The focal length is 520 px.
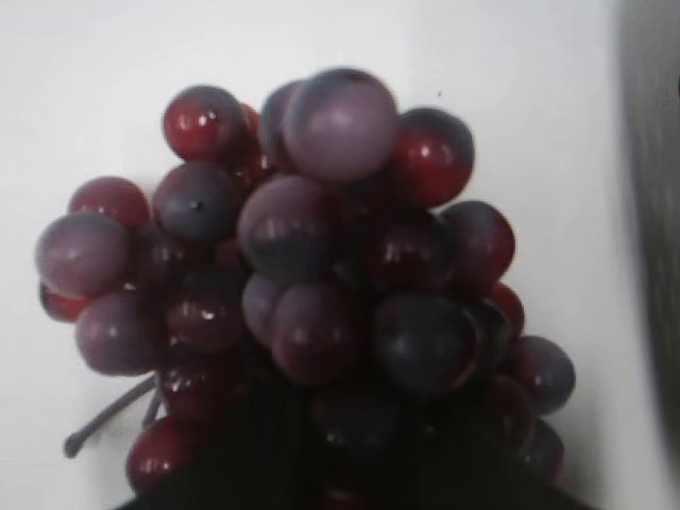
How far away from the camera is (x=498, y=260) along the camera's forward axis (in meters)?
0.102

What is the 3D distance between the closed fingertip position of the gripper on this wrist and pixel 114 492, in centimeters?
6.9

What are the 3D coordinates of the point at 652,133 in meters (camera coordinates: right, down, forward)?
(0.085, -0.029, 0.144)

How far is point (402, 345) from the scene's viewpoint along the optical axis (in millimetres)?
78

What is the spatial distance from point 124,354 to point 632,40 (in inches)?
5.88

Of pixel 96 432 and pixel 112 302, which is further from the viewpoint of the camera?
pixel 96 432

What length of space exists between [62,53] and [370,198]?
0.093 metres

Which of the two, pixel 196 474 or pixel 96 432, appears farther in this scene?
pixel 96 432

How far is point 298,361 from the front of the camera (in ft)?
0.266

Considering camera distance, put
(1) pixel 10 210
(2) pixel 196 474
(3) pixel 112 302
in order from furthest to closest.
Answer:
(1) pixel 10 210 → (3) pixel 112 302 → (2) pixel 196 474

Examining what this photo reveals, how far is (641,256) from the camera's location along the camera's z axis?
0.144m

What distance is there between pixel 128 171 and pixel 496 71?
100 millimetres

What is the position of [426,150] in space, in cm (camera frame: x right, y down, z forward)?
(1.4, -1.5, 8.4)

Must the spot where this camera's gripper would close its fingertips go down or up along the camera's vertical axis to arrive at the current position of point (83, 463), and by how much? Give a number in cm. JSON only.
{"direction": "down", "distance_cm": 2.4}

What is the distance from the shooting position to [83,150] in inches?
5.18

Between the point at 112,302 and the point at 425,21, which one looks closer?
the point at 112,302

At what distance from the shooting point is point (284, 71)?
0.138 metres

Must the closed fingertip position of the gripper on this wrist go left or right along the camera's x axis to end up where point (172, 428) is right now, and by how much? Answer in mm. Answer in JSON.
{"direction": "left", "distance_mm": 35}

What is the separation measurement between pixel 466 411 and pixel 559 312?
0.067 m

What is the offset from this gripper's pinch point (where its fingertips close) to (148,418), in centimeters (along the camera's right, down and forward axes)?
(-5.1, 1.3, 1.3)

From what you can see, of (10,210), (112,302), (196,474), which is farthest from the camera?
(10,210)

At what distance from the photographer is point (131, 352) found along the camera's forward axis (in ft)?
0.319

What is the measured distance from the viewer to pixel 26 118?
0.425 feet

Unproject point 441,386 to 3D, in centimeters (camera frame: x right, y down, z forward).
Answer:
(1.5, 2.2, 7.9)

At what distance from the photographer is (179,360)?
100 mm

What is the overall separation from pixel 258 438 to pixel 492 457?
0.111 feet

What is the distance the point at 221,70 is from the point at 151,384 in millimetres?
82
